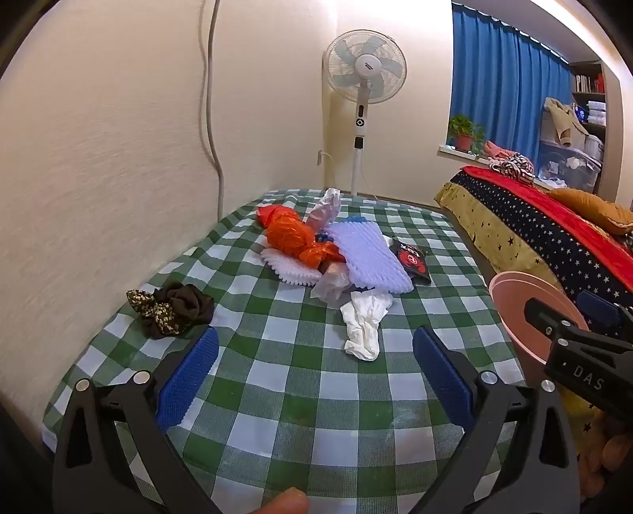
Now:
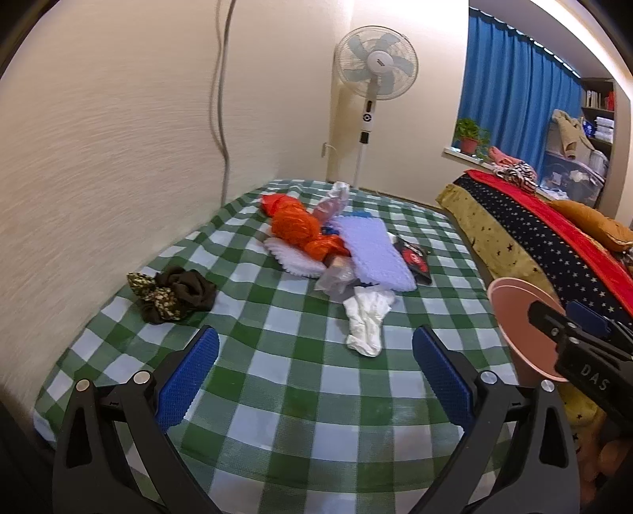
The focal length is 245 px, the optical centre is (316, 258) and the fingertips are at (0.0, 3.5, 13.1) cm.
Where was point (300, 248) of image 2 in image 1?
[295, 257]
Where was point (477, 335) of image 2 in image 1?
[479, 332]
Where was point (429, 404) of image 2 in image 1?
[430, 406]
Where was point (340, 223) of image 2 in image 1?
[334, 230]
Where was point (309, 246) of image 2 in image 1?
[304, 254]
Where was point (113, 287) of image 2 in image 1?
[115, 306]
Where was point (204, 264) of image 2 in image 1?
[202, 278]
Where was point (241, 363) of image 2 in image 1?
[239, 374]
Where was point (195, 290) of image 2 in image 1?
[192, 304]
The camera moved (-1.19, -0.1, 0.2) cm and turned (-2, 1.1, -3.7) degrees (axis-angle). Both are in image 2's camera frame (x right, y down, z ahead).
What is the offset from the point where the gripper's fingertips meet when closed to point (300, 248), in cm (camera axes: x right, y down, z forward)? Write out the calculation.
Match in image 1: (295, 257)
Lens distortion: small
Without the rotation = (295, 257) rotated by (2, -1.1, 3.7) degrees = (291, 247)
Disparity in x = 291 − 300 = -9 px, too small to triangulate
Depth ≈ 31.2 cm
Right of the camera = (x − centre x) × depth ÷ focal length = (300 − 316) × 31.2 ÷ 245 = -2.0 cm
Down from the camera = (y − centre y) × depth ÷ focal length = (248 − 258) × 31.2 ÷ 245 = -1.3 cm
From the fingertips = (right, down, depth) − fingertips = (-2.0, -1.3, 31.2) − (0.0, 3.5, 13.1) = (-2.0, -4.8, 18.1) cm
Between the fingers? no
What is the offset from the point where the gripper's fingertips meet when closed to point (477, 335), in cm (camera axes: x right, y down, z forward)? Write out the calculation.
Match in image 1: (479, 332)
Lens distortion: too large to triangulate
Depth ≈ 23.3 cm
Right of the camera ≈ 19.0 cm
Down from the camera ≈ 9.1 cm
From the fingertips = (right, down, depth) − fingertips = (19.0, 9.1, 23.3) − (0.0, 3.5, 13.1) = (19.0, 5.6, 10.2) cm
Between the fingers? no
